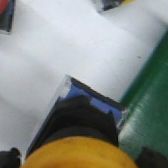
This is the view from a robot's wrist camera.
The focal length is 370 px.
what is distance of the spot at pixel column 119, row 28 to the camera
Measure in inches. About 11.3 in
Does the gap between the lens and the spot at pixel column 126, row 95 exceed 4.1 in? Yes
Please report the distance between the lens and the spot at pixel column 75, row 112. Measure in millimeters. About 149 mm
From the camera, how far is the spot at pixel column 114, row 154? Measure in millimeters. About 106 mm
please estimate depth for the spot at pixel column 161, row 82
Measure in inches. About 8.7 in
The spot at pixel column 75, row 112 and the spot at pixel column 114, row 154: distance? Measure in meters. About 0.045 m
